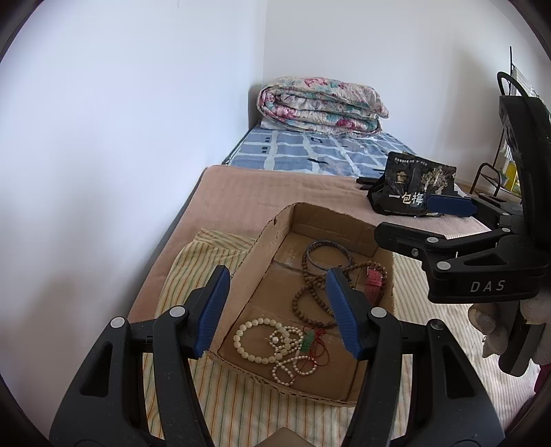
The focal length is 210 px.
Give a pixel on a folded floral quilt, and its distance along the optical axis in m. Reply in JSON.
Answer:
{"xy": [320, 103], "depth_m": 1.012}

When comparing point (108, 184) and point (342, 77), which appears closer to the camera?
point (108, 184)

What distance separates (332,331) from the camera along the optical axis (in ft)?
0.743

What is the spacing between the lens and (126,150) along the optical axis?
232 millimetres

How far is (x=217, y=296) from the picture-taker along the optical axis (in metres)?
0.093

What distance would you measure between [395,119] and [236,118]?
1363mm

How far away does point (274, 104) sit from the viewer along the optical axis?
101.0 centimetres

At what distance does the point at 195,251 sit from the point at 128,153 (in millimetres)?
184

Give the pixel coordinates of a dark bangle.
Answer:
[327,254]

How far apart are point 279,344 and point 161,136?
0.365 m

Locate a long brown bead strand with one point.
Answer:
(311, 287)

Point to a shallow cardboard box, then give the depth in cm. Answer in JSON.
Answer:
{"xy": [272, 237], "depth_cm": 30.5}

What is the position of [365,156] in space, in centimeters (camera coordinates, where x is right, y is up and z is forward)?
(40.2, 27.2, 86.1)

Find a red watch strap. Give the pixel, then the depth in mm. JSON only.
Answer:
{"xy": [374, 280], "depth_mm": 226}

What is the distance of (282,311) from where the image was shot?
0.249m

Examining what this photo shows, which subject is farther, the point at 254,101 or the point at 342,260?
the point at 254,101

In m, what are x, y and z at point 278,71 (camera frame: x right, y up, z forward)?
(0.020, 1.071, 1.290)

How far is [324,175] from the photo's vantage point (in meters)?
0.590

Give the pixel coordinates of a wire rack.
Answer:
[496, 172]

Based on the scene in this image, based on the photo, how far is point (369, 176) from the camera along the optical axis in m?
0.667

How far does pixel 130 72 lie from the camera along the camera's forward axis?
0.613 ft

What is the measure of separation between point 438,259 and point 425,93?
1951 millimetres

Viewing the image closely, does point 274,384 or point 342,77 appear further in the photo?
point 342,77
